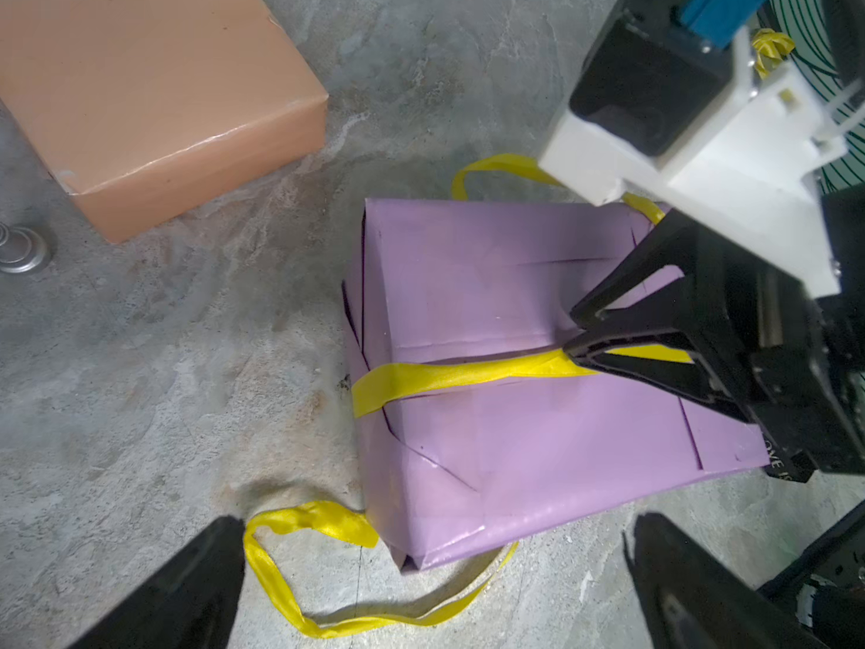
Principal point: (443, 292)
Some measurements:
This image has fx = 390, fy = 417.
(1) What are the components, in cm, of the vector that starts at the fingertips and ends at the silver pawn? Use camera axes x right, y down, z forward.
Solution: (-24.8, -8.2, 13.7)
